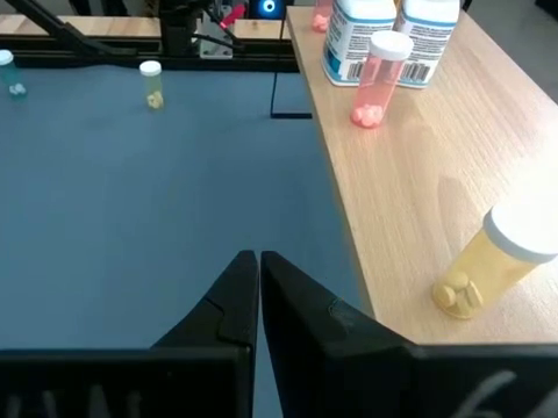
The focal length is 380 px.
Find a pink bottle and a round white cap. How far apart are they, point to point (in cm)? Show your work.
Pink bottle: at (391, 44), depth: about 23.1 cm
Round white cap: at (151, 67), depth: about 49.3 cm
Offset across the image: about 21.7 cm
Depth offset = 49.3 - 23.1 = 26.2 cm
Total distance = sqrt(offset across the image^2 + depth offset^2) = sqrt(21.7^2 + 26.2^2) = 34.0 cm
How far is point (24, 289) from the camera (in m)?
0.345
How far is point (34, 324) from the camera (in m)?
0.323
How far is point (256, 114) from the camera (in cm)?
52.4
